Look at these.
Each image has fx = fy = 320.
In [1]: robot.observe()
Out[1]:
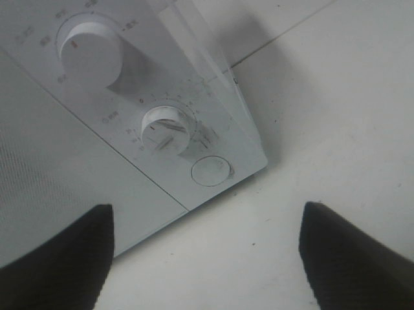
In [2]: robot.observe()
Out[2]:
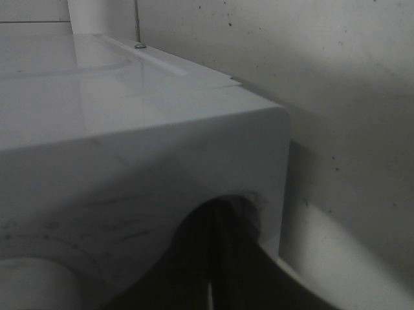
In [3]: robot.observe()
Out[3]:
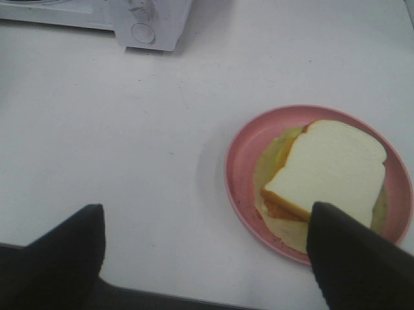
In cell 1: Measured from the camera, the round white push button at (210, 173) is twenty-nine centimetres away.
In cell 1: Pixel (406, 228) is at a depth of twenty-one centimetres.
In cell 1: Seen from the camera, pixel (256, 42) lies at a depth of fifty-two centimetres.
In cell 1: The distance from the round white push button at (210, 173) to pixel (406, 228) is fifteen centimetres.
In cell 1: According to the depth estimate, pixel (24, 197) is twenty-eight centimetres from the camera.
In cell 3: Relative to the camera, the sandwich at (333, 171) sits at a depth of thirty-five centimetres.
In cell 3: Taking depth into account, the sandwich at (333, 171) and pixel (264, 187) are eight centimetres apart.
